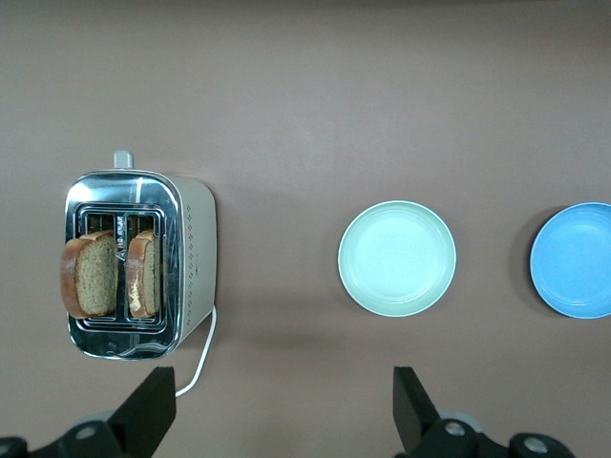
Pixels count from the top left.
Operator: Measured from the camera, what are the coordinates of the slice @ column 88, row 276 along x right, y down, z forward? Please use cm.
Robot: (-26.9, 5.3, 44.9)
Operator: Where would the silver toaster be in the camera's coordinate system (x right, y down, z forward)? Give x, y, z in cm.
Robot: (-23.0, -4.1, 46.4)
